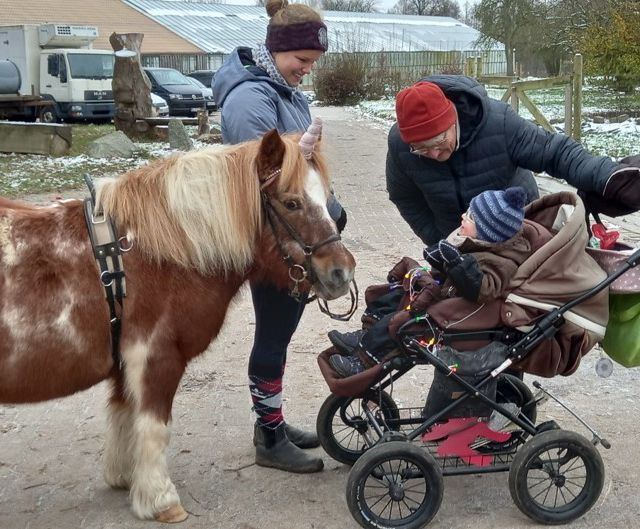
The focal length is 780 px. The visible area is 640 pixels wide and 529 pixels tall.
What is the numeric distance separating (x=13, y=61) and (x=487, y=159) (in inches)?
1006

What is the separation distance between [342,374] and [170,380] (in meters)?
0.70

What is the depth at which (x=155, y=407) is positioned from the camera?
3135mm

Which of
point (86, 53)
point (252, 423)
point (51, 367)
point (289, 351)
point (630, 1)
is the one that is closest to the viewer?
point (51, 367)

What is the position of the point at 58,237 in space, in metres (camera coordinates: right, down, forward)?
(-1.00, -0.10, 2.98)

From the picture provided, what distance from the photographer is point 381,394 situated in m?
3.54

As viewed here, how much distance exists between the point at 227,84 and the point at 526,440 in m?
2.05

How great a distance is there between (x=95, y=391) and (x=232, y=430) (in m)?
1.02

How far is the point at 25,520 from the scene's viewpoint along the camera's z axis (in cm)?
331

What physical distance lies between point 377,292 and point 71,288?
134 cm

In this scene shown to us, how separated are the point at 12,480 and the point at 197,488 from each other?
2.90 feet

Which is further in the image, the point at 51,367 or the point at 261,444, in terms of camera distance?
the point at 261,444

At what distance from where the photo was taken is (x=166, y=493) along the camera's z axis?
3223 mm

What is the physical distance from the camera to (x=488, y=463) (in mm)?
3350

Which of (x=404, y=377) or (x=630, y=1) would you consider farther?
(x=630, y=1)

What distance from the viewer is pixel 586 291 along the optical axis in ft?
9.98

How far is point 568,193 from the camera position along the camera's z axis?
10.5 feet

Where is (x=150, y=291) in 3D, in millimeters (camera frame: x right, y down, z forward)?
(-661, 105, 3037)

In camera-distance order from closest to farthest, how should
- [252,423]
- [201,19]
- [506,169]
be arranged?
[506,169] → [252,423] → [201,19]

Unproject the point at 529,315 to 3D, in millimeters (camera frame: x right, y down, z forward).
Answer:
(816, 199, 3031)

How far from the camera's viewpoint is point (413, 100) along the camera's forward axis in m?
3.18

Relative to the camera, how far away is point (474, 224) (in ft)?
9.78

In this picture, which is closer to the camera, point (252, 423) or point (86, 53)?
point (252, 423)
